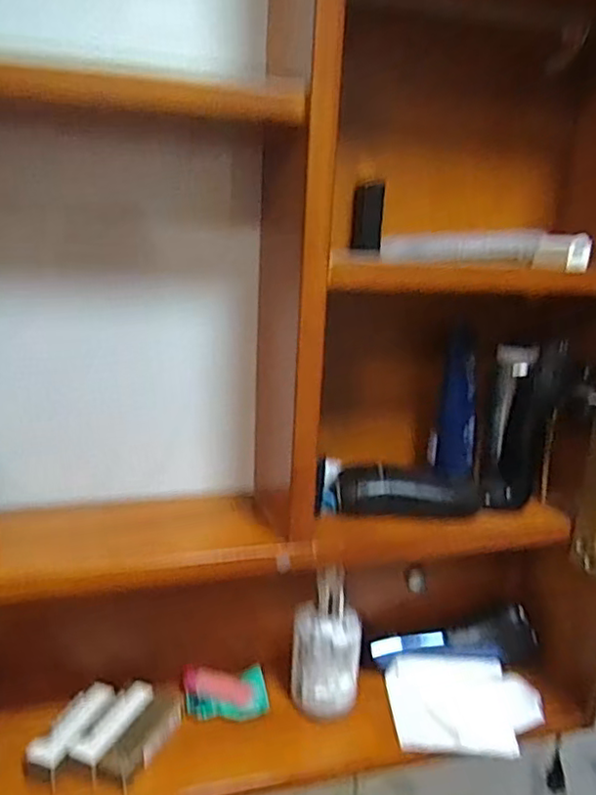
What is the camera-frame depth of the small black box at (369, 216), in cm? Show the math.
Edges: (370, 180), (365, 252)
Physical size parallel to the image plane: about 5.6 cm
Size in pixels = sqrt((370 - 365)^2 + (252 - 180)^2) = 72 px
Focal length: about 620 px
Distance from the camera = focal length * physical size / size in pixels = 620 * 5.6 / 72 = 48.2 cm
